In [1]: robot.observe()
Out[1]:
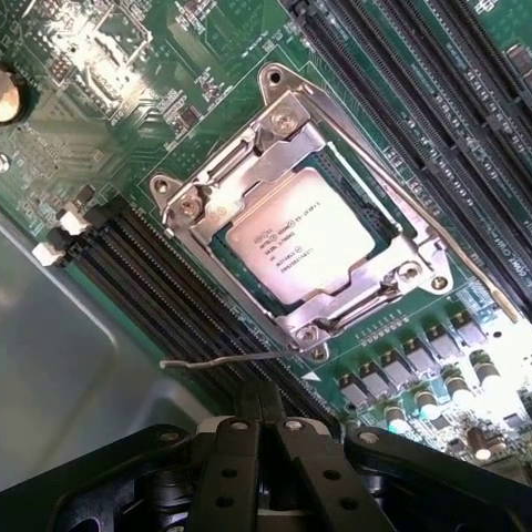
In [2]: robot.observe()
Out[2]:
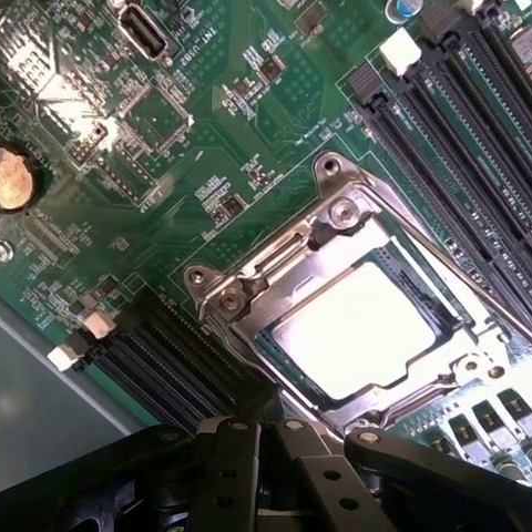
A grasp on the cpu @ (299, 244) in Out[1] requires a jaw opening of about 4.2 centimeters.
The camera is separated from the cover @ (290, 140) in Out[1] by 14.3 centimeters.
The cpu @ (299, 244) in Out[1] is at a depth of 15.7 centimeters.
